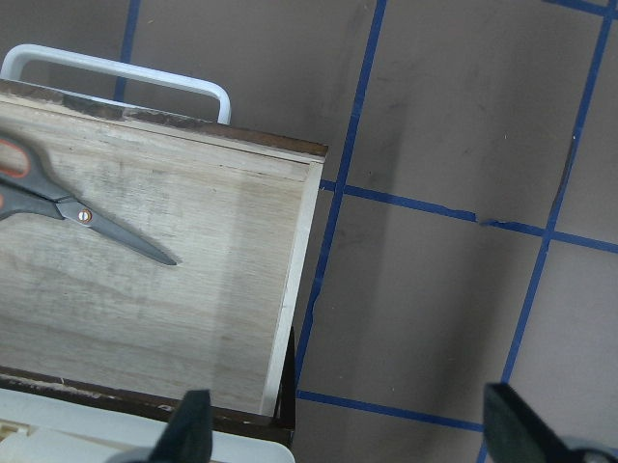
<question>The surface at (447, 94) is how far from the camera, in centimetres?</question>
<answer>approx. 47.0cm</answer>
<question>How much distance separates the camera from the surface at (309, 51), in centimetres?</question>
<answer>approx. 45.9cm</answer>
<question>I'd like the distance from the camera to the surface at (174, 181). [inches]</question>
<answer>approx. 14.5in</answer>
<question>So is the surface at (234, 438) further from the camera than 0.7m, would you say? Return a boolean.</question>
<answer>false</answer>
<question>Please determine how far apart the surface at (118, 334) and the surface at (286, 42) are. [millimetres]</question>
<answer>approx. 320mm</answer>
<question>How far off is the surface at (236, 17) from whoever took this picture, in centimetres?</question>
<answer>approx. 45.3cm</answer>
